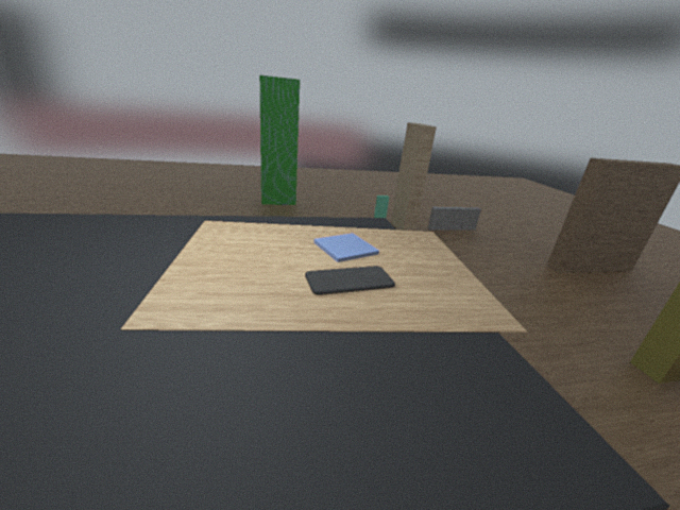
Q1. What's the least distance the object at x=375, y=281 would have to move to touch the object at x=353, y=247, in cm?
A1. 4

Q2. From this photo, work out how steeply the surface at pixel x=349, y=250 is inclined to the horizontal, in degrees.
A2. 1

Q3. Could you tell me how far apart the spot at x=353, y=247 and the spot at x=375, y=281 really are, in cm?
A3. 14

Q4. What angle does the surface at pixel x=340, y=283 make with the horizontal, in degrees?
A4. 0

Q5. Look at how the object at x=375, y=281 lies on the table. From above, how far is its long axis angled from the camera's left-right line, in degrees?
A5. 18

